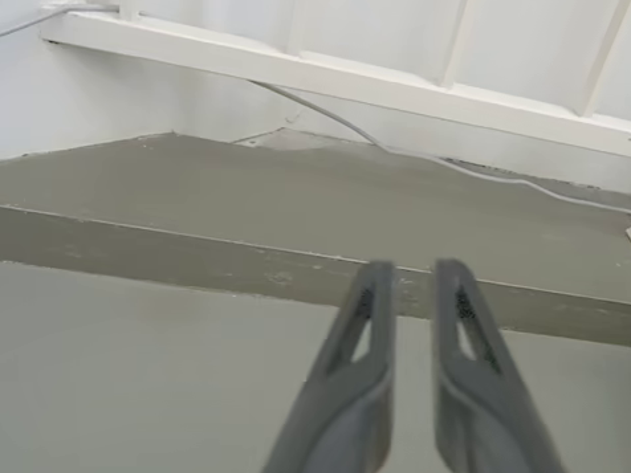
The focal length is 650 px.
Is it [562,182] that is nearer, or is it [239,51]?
[239,51]

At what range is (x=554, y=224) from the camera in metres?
0.94

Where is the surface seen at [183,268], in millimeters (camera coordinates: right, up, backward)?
(-154, -37, -784)

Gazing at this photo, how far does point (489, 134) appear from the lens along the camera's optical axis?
1.05 meters

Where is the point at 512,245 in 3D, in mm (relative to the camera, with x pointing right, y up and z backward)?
(269, -12, -868)

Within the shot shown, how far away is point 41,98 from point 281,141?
338mm

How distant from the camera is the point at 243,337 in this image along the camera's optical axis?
0.75 metres

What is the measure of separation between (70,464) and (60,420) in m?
0.05

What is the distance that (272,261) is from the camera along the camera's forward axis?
0.78 metres

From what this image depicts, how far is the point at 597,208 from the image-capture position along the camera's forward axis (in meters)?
1.01

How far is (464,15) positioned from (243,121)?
409mm

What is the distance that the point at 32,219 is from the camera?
753 mm

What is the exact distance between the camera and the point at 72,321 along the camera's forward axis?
728 mm

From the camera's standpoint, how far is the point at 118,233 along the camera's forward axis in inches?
30.00

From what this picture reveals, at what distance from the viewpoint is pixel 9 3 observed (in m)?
0.72

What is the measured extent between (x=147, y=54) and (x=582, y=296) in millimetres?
608

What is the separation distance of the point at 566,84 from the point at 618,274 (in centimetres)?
35.5

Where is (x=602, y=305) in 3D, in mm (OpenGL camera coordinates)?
(370, -89, -806)

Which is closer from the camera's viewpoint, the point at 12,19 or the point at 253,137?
the point at 12,19

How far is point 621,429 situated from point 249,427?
42.5 centimetres
